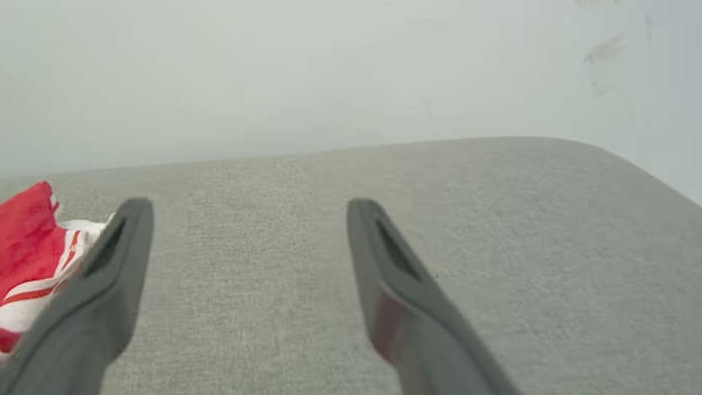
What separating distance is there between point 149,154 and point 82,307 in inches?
21.82

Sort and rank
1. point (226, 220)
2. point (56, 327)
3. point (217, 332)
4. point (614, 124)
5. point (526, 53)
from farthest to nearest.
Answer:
point (614, 124), point (526, 53), point (226, 220), point (217, 332), point (56, 327)

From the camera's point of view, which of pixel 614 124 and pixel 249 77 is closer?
pixel 249 77

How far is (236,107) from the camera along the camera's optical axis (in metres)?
0.58

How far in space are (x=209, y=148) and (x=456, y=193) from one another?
334 millimetres

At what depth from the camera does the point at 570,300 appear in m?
0.29

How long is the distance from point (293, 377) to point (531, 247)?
0.18 m

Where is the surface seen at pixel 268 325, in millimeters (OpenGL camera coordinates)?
(-43, -67, -254)

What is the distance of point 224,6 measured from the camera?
1.705 feet

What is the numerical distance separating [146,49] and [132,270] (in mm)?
510

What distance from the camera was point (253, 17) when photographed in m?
0.53

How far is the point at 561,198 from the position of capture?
1.280 ft

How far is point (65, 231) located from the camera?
26.1 cm

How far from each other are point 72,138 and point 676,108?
772 mm

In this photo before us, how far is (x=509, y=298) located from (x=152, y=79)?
44.6cm

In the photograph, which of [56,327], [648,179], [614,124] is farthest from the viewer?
[614,124]

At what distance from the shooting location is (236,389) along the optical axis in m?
0.22

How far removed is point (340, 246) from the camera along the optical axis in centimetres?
31.7

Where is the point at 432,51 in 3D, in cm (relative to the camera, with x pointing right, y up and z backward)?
(9.3, 17.1, -60.1)

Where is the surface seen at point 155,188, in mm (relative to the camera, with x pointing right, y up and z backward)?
(-159, 7, -378)

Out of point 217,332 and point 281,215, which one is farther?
point 281,215

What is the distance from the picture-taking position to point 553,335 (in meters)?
0.27

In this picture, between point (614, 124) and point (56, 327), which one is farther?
point (614, 124)
